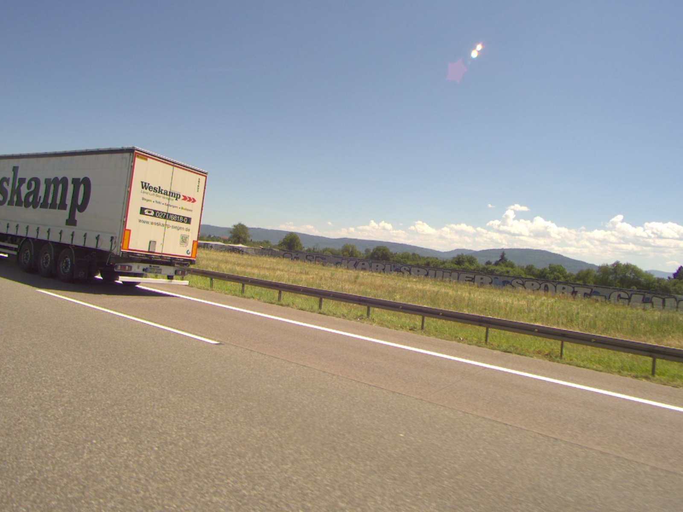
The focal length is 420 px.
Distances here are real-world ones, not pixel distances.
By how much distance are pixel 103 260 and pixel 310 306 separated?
8111 millimetres

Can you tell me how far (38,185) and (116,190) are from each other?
4712mm

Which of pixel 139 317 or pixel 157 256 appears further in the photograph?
pixel 157 256

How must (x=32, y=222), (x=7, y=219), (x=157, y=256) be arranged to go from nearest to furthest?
1. (x=157, y=256)
2. (x=32, y=222)
3. (x=7, y=219)

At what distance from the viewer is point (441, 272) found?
59.0 metres

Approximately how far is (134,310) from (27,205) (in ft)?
27.9

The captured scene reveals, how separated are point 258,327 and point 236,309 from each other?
120 inches

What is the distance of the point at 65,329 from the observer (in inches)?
265

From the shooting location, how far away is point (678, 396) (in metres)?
8.17

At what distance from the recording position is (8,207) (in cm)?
1556

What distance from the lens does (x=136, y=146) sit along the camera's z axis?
11.5m

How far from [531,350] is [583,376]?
2.83 metres

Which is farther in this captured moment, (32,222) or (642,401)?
(32,222)

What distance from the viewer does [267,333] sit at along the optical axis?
29.2ft

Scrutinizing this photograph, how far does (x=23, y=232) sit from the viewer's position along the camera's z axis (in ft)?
48.2

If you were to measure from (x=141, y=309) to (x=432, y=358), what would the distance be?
6735 millimetres

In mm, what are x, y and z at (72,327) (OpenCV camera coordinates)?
(-4412, 1137, 6907)

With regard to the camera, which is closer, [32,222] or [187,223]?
[187,223]

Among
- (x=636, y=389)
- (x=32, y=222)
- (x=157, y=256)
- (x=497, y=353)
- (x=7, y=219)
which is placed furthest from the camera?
(x=7, y=219)

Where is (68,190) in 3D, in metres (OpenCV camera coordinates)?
(-8.67, -2.01, 13.46)

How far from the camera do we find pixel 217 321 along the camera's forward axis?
9501 millimetres

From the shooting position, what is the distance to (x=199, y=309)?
11.3 meters

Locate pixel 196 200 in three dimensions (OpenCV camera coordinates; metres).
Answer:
(-4.21, -1.53, 12.29)
